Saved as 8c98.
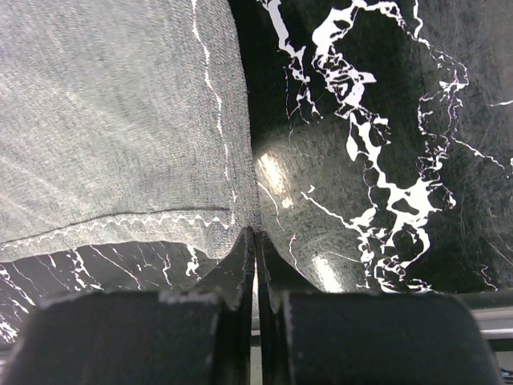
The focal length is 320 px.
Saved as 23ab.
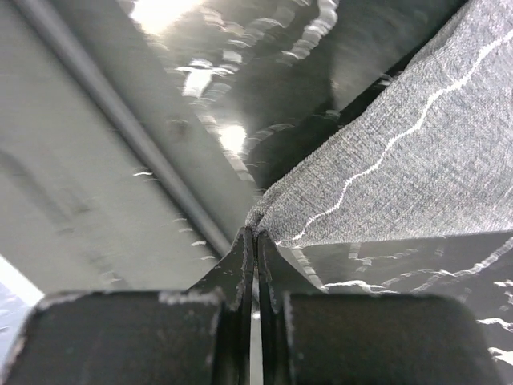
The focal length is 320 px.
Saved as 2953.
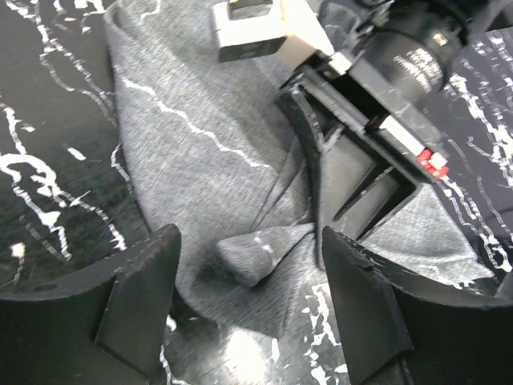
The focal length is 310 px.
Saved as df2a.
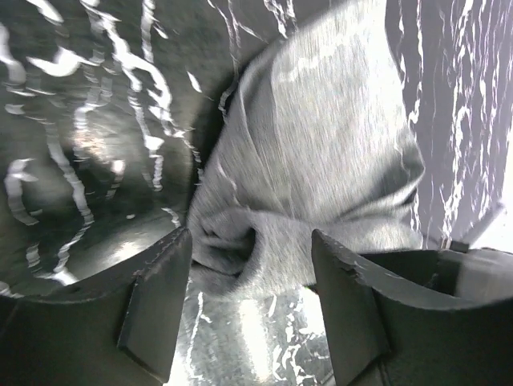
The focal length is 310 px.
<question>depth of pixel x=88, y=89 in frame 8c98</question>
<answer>roughly 191 mm</answer>
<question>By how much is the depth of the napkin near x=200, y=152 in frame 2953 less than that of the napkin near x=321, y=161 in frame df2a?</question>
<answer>42 mm</answer>
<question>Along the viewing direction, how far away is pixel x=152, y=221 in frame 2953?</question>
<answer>roughly 185 mm</answer>
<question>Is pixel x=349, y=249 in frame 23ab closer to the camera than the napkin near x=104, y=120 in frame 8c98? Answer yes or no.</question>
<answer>yes</answer>
